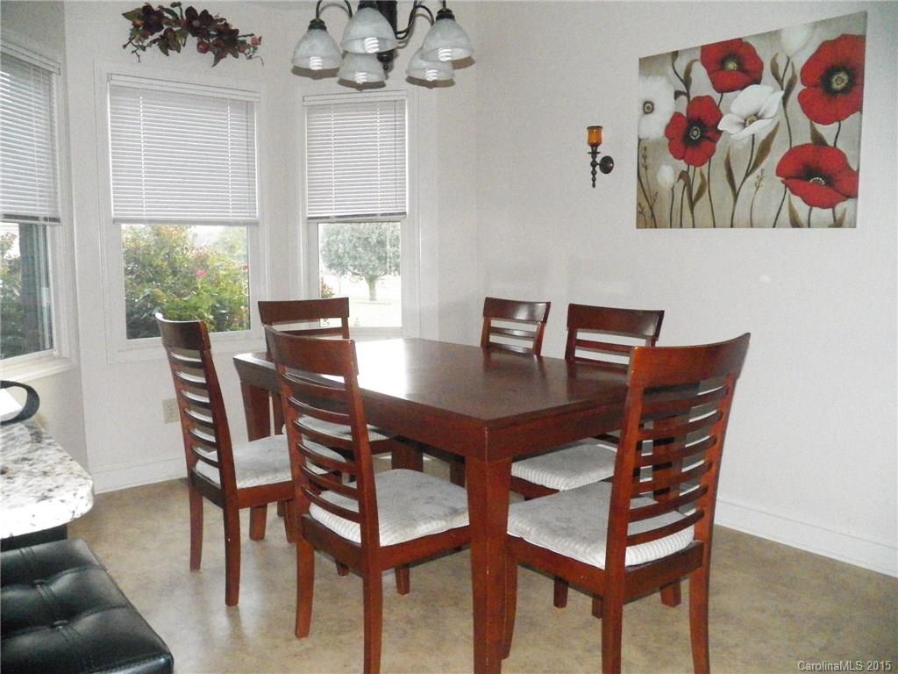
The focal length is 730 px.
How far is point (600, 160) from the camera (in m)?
3.351
